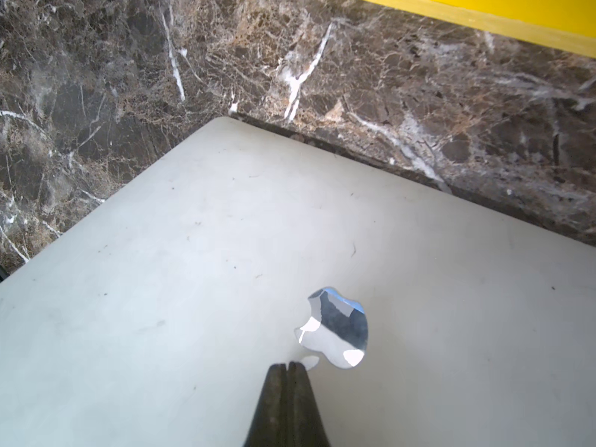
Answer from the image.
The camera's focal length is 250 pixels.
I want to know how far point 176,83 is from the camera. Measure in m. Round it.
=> ~0.24 m
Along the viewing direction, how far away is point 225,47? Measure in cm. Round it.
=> ~22 cm
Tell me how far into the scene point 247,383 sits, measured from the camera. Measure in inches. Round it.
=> ~4 in
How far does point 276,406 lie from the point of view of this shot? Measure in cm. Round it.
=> ~7 cm
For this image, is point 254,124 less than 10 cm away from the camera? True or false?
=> false
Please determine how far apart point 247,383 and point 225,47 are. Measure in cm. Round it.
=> ~24 cm
